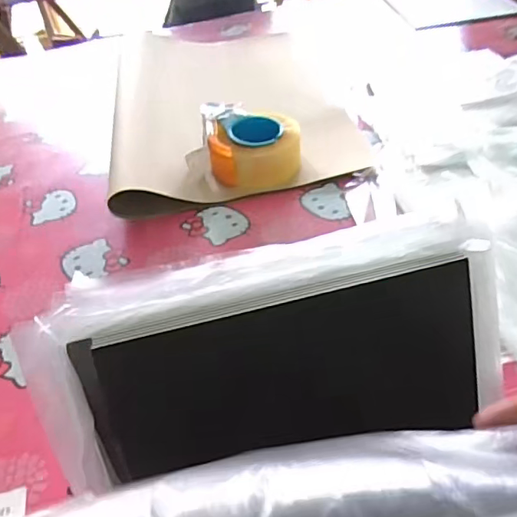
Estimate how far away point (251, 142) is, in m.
0.701
